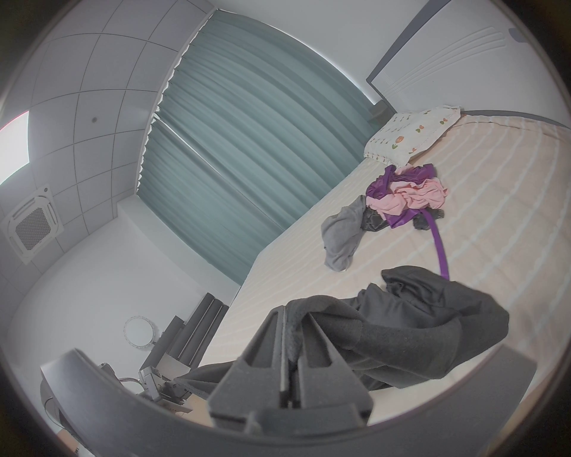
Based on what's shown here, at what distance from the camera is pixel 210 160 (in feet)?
5.648

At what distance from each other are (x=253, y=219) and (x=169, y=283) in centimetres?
192.4

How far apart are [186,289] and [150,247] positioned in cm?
97.7

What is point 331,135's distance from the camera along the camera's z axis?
1364 mm

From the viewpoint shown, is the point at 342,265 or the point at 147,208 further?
the point at 147,208

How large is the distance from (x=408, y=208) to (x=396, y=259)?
176 millimetres

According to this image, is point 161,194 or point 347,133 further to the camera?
point 161,194

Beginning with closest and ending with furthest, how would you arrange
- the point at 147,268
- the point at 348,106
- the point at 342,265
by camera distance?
the point at 342,265 < the point at 348,106 < the point at 147,268

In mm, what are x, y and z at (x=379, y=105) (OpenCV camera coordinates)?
(804, -1048, 963)

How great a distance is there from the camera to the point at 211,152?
1665 mm

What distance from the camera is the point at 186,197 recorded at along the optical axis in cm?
207.6

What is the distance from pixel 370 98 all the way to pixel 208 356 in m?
2.459

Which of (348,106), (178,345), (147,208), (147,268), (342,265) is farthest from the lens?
(147,208)

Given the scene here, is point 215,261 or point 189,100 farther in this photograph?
point 215,261

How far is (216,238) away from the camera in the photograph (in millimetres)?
2360

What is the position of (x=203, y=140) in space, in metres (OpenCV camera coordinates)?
(-1.005, -1.079, 1.599)

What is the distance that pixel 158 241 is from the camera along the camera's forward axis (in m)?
2.235

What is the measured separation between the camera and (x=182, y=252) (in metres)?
2.454

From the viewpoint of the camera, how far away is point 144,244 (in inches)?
84.80

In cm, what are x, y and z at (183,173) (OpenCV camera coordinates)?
(-144.4, -77.8, 188.2)

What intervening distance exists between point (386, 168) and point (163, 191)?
9.583 ft

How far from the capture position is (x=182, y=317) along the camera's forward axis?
2.045 m

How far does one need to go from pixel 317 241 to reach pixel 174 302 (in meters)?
2.682
